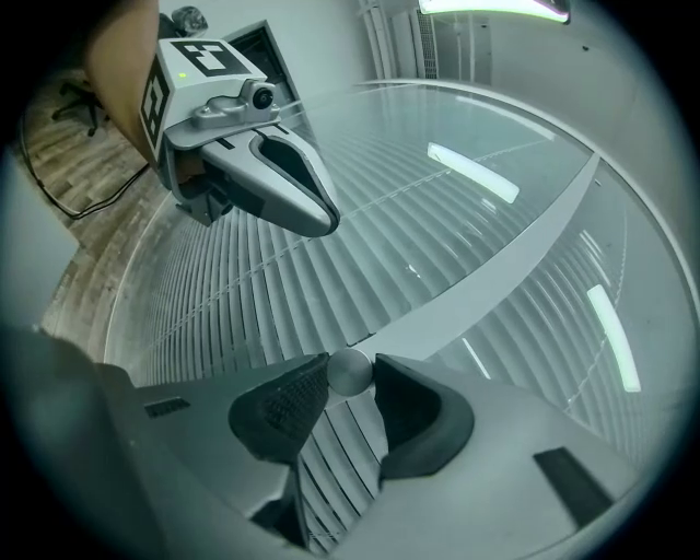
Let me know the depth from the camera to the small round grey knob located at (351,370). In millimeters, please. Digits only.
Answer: 100
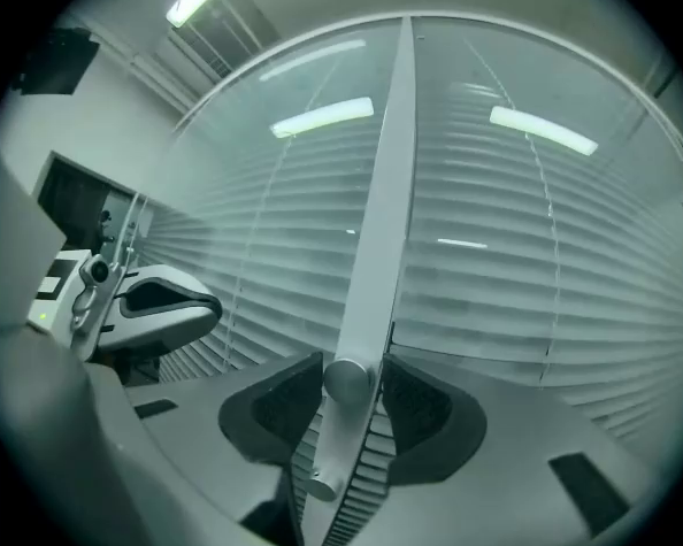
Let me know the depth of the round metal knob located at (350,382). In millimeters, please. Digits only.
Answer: 98
